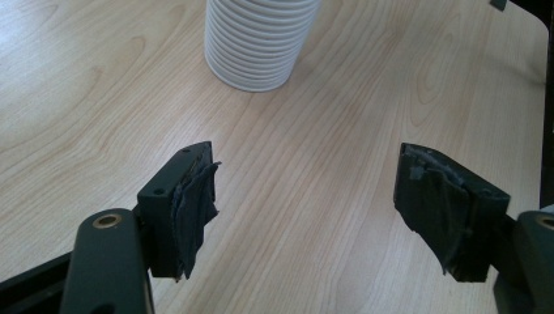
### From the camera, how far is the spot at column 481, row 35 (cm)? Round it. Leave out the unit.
33

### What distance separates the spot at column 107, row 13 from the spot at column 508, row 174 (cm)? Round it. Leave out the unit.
36

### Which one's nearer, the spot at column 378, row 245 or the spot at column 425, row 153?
spot at column 425, row 153

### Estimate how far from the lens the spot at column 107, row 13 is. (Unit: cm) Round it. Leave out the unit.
22

